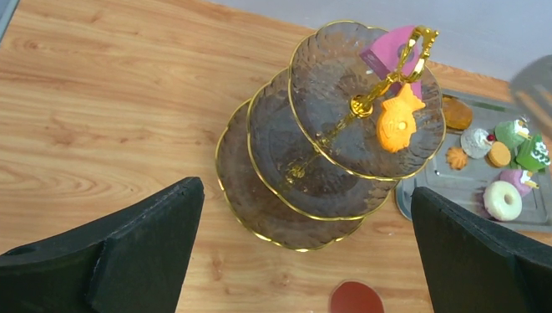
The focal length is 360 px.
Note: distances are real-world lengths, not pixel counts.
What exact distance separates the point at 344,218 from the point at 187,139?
25.8cm

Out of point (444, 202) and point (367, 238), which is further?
point (367, 238)

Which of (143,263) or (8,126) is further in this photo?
(8,126)

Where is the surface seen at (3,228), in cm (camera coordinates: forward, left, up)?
(43.9, 30.9, -8.1)

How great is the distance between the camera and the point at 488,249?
0.265ft

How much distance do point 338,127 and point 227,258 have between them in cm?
25.9

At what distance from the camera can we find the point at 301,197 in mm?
385

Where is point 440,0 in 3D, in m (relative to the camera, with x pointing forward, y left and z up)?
(0.547, -0.264, 0.250)

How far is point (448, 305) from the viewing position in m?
0.104

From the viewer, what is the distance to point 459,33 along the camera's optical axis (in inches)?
24.12

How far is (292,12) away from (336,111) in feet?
1.153

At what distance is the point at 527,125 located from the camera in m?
0.659

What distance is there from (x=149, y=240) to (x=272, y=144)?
0.963ft

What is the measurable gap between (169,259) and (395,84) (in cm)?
26.0

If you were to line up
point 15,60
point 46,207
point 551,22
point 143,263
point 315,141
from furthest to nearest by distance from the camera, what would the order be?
point 551,22, point 15,60, point 46,207, point 315,141, point 143,263

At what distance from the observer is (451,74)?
0.691m

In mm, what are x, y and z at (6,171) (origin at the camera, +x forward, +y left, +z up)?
(458, 321, -17)

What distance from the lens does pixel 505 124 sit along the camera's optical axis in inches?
25.77

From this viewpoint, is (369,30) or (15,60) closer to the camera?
(369,30)

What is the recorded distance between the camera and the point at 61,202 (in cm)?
46.0

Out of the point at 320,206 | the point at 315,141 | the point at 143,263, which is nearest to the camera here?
the point at 143,263

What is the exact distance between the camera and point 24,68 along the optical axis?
0.502 m

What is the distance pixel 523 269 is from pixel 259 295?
443 mm
